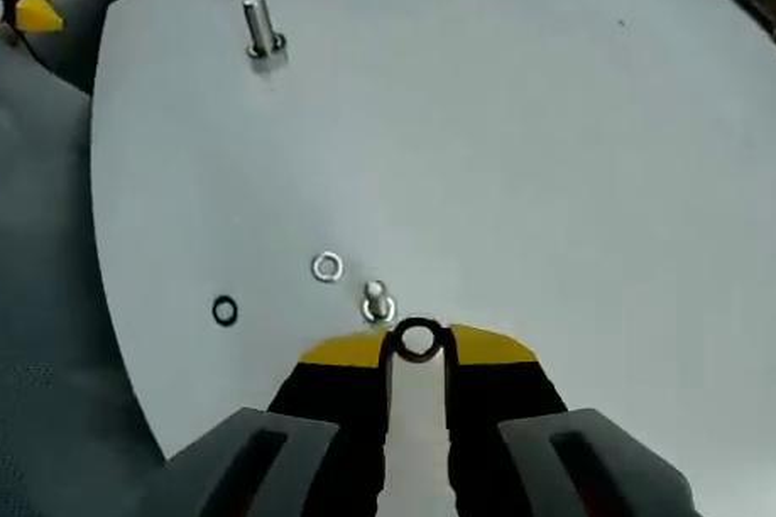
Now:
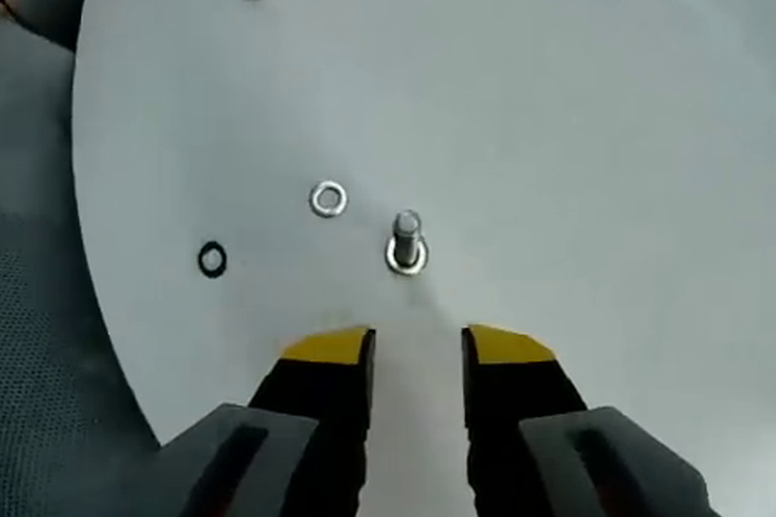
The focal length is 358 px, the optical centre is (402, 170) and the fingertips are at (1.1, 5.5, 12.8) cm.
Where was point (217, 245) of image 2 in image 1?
[229, 299]
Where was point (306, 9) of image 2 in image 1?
[312, 83]
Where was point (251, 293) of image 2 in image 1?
[258, 340]
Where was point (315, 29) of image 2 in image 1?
[318, 108]
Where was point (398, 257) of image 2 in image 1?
[372, 312]
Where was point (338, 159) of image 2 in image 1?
[338, 229]
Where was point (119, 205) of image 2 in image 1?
[137, 254]
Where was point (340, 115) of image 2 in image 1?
[339, 192]
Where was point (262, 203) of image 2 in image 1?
[270, 266]
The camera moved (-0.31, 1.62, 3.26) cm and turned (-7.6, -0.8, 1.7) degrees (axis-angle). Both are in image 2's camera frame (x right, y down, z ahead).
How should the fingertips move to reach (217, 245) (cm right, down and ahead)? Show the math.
Match in image 1: (229, 299)
Lens distortion: too large to triangulate
Depth by eye: about 16.9 cm
Right of the camera: about -9.8 cm
Down from the camera: about 4.0 cm
Offset = (right, down, depth) - fingertips = (-9.8, 4.0, 16.9) - (1.1, 5.5, 12.8) = (-10.9, -1.5, 4.1) cm
Between the fingers? no
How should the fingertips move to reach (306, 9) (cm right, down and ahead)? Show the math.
Match in image 1: (312, 83)
Lens distortion: too large to triangulate
Depth by eye: about 24.0 cm
Right of the camera: about -7.1 cm
Down from the camera: about -12.0 cm
Offset = (right, down, depth) - fingertips = (-7.1, -12.0, 24.0) - (1.1, 5.5, 12.8) = (-8.2, -17.5, 11.2) cm
Between the fingers? no
